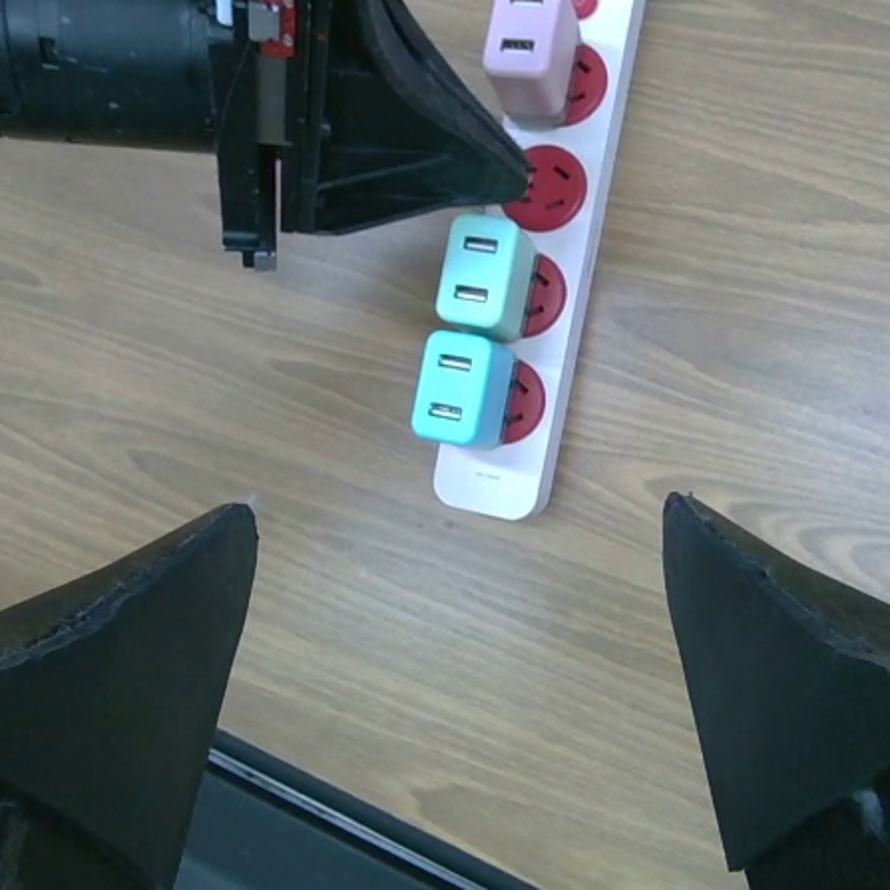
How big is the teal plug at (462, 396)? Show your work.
Physical size ≈ 3.9 cm
Opposite edges: (453, 443), (474, 336)
Size in pixels = √((474 - 453)² + (443 - 336)²) = 109 px
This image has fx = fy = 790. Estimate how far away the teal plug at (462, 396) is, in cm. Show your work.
Distance from the camera = focal length × physical size / size in pixels = 790 × 3.9 / 109 = 28.3 cm
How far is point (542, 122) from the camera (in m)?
0.319
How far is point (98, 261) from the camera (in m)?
0.415
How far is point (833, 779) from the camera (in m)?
0.076
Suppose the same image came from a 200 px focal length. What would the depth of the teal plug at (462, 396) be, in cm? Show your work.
Distance from the camera = focal length × physical size / size in pixels = 200 × 3.9 / 109 = 7.2 cm
